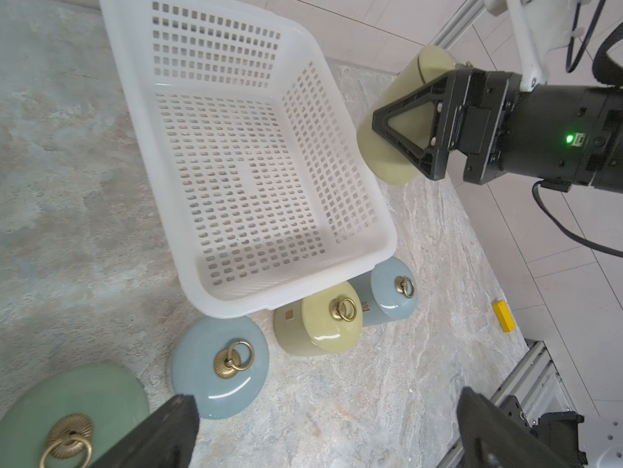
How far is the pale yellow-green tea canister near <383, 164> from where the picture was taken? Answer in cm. 28.4
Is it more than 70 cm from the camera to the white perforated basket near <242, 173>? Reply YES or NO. NO
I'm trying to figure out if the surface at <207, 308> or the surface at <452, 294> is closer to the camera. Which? surface at <207, 308>
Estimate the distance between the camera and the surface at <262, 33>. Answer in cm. 41.4
